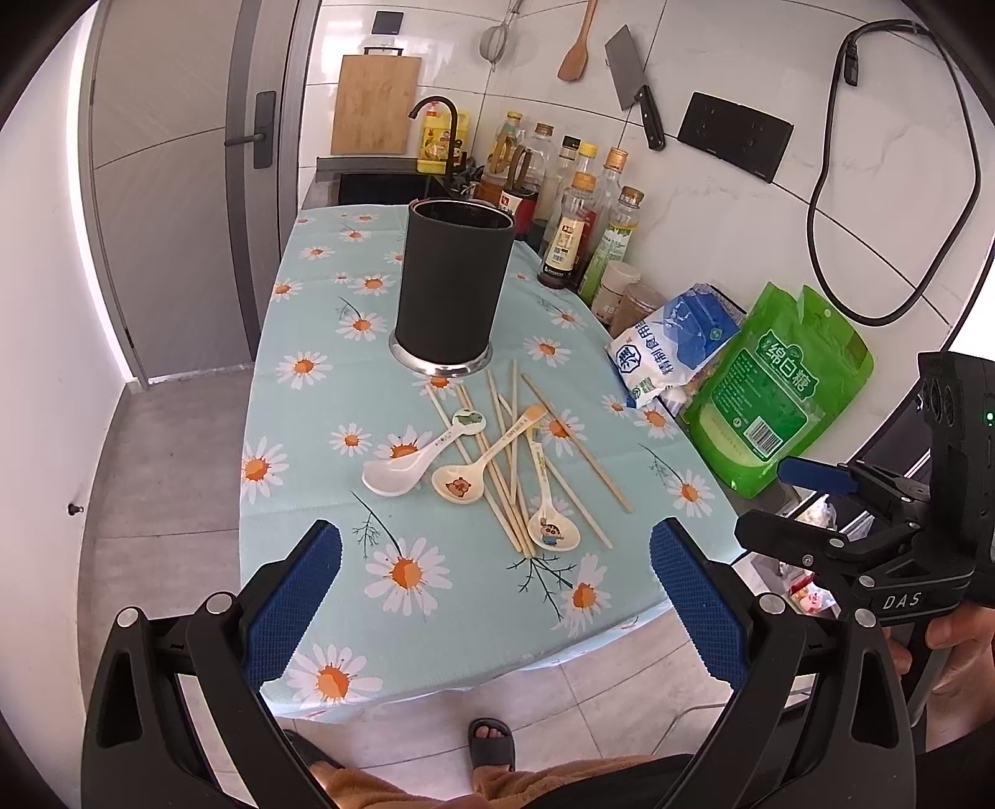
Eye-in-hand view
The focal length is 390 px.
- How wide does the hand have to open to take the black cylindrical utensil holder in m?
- 0.098 meters wide.
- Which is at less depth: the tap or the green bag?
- The green bag is in front.
